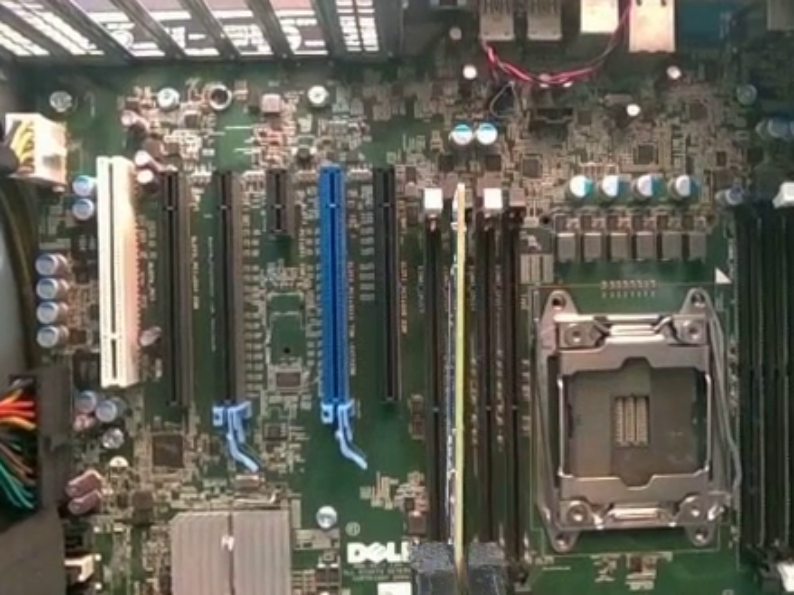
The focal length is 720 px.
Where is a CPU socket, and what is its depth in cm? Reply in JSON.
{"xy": [628, 447], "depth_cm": 28.1}
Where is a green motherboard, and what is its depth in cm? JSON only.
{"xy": [583, 198], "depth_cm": 28.0}
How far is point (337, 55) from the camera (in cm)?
27.3
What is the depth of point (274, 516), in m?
0.276
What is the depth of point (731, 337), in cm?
28.6
